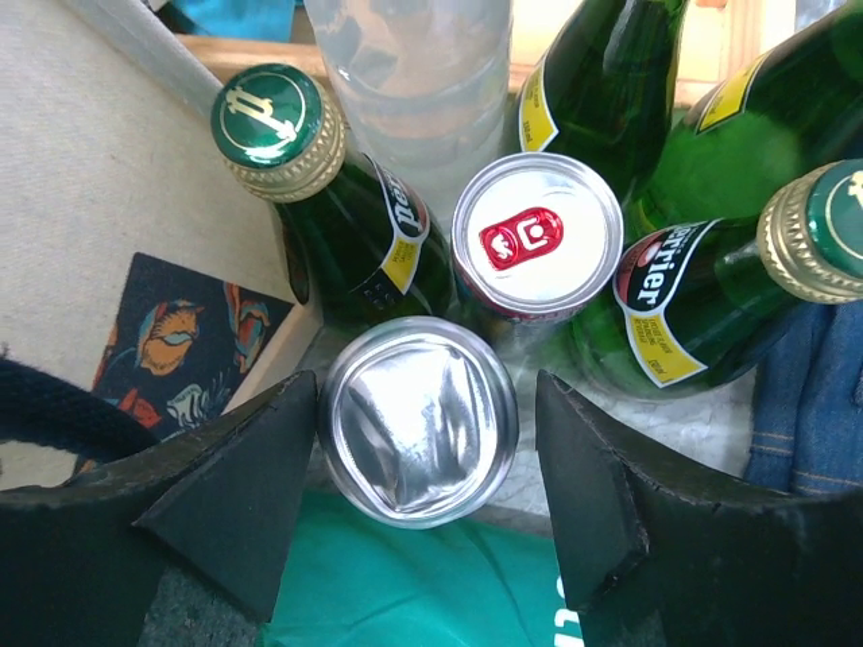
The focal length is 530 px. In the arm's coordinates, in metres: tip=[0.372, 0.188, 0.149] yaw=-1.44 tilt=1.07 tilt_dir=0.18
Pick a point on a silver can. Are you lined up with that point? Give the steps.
Silver can: at (418, 434)
Going straight down, the gripper lands at: (422, 386)
Error right in the picture ≈ 0.002 m
Error up in the picture ≈ -0.012 m
Picture right, in the arm's axes = (cos(yaw), sin(yaw)) = (cos(-1.44), sin(-1.44)) = (0.130, -0.991)
Picture up, in the arm's axes = (-sin(yaw), cos(yaw)) = (0.991, 0.130)
Move = error right × picture right + error up × picture up = 0.002 × (0.130, -0.991) + (-0.012) × (0.991, 0.130) = (-0.012, -0.004) m
New position = tip + move = (0.372, 0.188) + (-0.012, -0.004) = (0.360, 0.184) m
Distance to move = √((-0.012)² + (-0.004)²) = 0.013 m
Lined up (within 0.02 m)? 0.013 < 0.02, so yes
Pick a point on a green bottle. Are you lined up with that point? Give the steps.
Green bottle: at (703, 295)
Going straight down, the gripper lands at: (422, 386)
Error right in the picture ≈ 0.079 m
Error up in the picture ≈ 0.026 m
Picture right, in the arm's axes = (cos(yaw), sin(yaw)) = (cos(-1.44), sin(-1.44)) = (0.130, -0.991)
Picture up, in the arm's axes = (-sin(yaw), cos(yaw)) = (0.991, 0.130)
Move = error right × picture right + error up × picture up = 0.079 × (0.130, -0.991) + 0.026 × (0.991, 0.130) = (0.036, -0.075) m
New position = tip + move = (0.372, 0.188) + (0.036, -0.075) = (0.408, 0.113) m
Distance to move = √(0.036² + (-0.075)²) = 0.083 m
Lined up (within 0.02 m)? 0.083 ≥ 0.02, so no
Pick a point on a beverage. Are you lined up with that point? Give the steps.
Beverage: at (595, 104)
Going straight down, the gripper lands at: (422, 386)
Error right in the picture ≈ 0.055 m
Error up in the picture ≈ 0.093 m
Picture right, in the arm's axes = (cos(yaw), sin(yaw)) = (cos(-1.44), sin(-1.44)) = (0.130, -0.991)
Picture up, in the arm's axes = (-sin(yaw), cos(yaw)) = (0.991, 0.130)
Move = error right × picture right + error up × picture up = 0.055 × (0.130, -0.991) + 0.093 × (0.991, 0.130) = (0.099, -0.042) m
New position = tip + move = (0.372, 0.188) + (0.099, -0.042) = (0.471, 0.146) m
Distance to move = √(0.099² + (-0.042)²) = 0.108 m
Lined up (within 0.02 m)? 0.108 ≥ 0.02, so no
